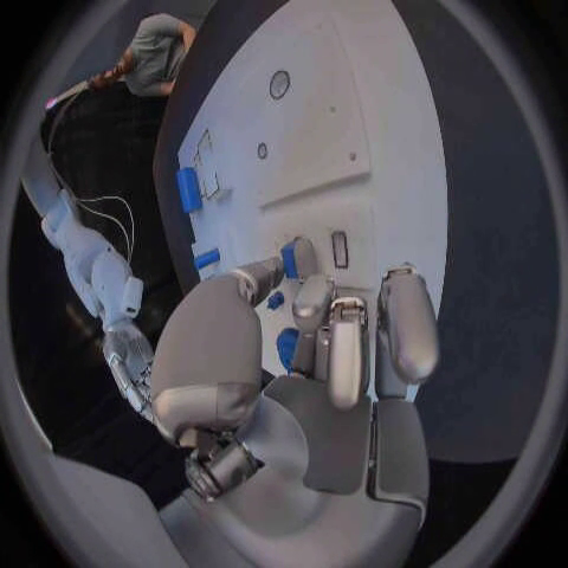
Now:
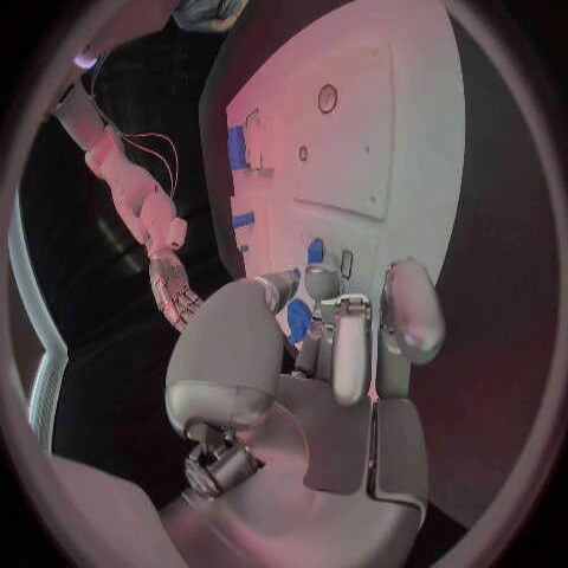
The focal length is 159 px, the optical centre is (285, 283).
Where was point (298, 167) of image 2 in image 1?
[259, 168]
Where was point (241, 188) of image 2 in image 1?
[201, 229]
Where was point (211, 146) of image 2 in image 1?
[167, 200]
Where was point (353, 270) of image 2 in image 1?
[349, 253]
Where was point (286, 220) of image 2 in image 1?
[255, 238]
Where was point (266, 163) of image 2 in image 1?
[223, 184]
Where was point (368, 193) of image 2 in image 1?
[344, 153]
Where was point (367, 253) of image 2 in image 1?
[361, 223]
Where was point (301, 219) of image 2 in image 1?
[271, 227]
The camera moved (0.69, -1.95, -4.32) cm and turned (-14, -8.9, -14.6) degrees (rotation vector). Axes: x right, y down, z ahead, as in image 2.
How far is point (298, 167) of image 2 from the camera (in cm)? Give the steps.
Match in image 1: (259, 168)
Lens distortion: too large to triangulate
Depth by eye ≈ 15.5 cm
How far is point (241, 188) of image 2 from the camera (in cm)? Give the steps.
Match in image 1: (201, 229)
Lens distortion: too large to triangulate
Depth by eye ≈ 28.6 cm
